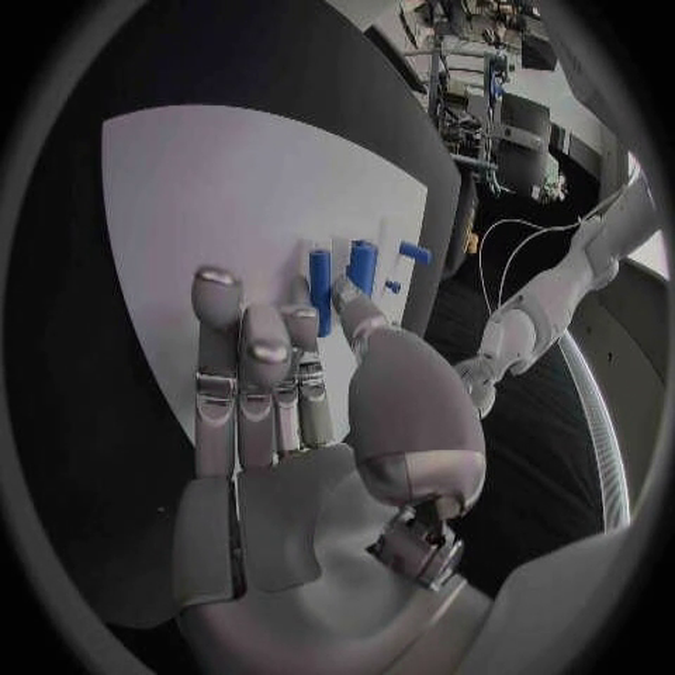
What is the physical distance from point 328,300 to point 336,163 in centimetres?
9.1

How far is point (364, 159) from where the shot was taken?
0.488ft

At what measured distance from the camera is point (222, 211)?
0.09 meters

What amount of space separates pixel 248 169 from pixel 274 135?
0.083 ft

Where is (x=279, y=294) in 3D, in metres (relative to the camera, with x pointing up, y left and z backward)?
(0.026, 0.041, -0.137)

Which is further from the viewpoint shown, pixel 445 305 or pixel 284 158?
pixel 445 305

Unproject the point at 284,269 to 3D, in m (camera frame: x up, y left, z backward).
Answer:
(0.040, 0.036, -0.132)

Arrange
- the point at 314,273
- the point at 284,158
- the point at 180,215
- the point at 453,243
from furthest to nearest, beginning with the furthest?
the point at 453,243 > the point at 314,273 > the point at 284,158 > the point at 180,215

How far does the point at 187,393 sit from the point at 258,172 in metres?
0.12

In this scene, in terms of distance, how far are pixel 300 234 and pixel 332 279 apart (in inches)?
2.01

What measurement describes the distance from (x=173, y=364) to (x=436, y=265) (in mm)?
621

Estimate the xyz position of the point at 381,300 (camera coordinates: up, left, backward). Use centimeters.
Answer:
(4.2, -6.9, -26.3)

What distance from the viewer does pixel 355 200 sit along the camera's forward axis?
0.16 metres

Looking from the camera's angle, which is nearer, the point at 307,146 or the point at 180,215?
the point at 180,215

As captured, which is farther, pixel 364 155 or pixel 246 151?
pixel 364 155

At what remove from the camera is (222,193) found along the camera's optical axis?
8.2 centimetres

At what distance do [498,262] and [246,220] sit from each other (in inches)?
132.51

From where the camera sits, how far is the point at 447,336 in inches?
62.27

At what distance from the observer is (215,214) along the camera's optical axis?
0.08 meters

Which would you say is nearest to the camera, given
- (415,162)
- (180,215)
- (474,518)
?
(180,215)

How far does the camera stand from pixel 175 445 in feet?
0.35

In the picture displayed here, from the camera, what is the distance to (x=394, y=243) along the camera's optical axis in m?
0.24

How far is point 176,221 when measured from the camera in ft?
0.23
